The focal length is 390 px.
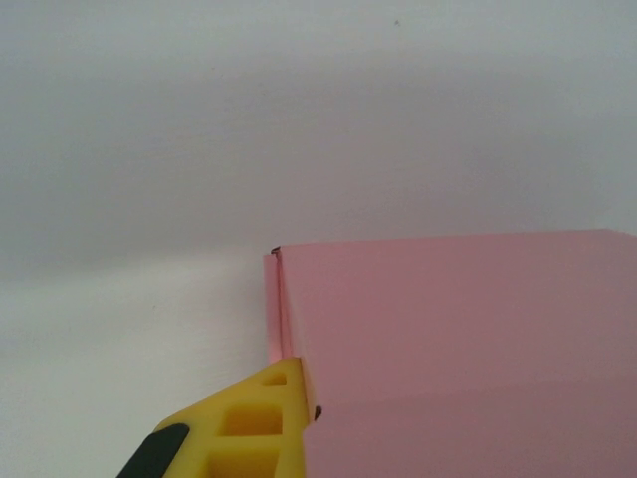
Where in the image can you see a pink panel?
(458, 340)

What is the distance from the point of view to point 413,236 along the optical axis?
20.2cm

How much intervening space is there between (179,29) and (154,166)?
0.070 m

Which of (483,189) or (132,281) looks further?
(483,189)

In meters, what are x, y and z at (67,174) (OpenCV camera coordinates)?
(-0.112, -0.029, 0.174)

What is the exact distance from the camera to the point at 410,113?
20.9cm

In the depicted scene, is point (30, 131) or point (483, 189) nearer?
point (30, 131)

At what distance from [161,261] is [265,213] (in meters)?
0.052

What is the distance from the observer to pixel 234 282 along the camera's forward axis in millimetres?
183

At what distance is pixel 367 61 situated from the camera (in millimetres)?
207

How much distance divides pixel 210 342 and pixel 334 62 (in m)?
0.153

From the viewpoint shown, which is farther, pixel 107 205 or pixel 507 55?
pixel 507 55

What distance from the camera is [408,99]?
21.0cm

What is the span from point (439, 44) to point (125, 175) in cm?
18.0

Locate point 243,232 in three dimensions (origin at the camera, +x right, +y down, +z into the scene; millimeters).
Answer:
(-34, -3, 186)

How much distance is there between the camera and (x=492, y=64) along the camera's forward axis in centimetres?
22.2

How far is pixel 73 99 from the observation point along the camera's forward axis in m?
0.178

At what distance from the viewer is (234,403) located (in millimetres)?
71
